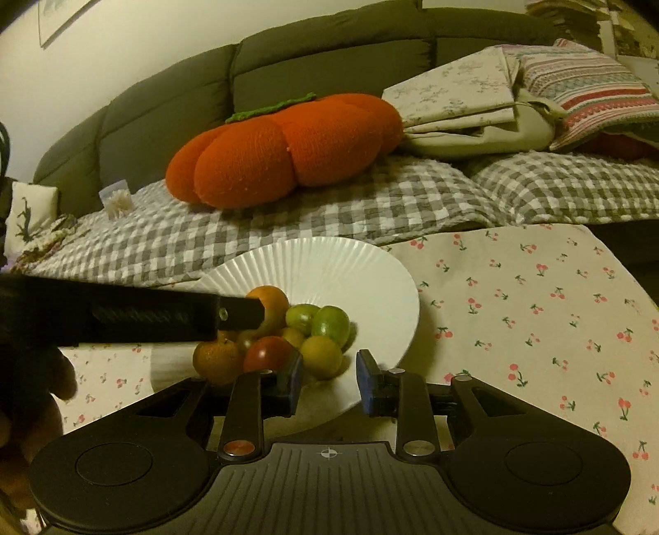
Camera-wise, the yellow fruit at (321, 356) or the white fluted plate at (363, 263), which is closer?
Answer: the yellow fruit
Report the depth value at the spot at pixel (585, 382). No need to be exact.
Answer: 15 cm
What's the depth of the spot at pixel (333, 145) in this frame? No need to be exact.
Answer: 31 cm
